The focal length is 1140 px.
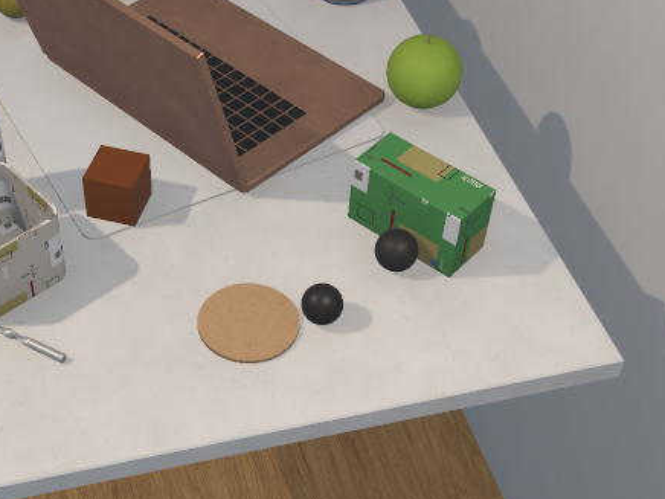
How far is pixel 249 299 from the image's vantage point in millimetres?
1099

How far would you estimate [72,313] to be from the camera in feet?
3.531

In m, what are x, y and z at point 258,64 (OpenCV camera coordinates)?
(-0.087, -0.216, 1.342)

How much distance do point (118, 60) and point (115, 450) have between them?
1.388ft

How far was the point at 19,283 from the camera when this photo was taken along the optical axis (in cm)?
106.0

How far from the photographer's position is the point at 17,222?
1.145 m

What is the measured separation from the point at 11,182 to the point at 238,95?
0.307 m

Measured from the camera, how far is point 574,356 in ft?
3.553

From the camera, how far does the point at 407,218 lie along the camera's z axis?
1133mm

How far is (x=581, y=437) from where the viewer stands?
1531 mm

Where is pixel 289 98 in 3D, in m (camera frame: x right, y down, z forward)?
(-0.049, -0.171, 1.302)

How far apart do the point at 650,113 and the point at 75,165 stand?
611 millimetres

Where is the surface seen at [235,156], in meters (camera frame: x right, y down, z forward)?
(-0.097, -0.094, 1.149)

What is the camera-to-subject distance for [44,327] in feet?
3.484

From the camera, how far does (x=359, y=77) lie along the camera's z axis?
1.336 m
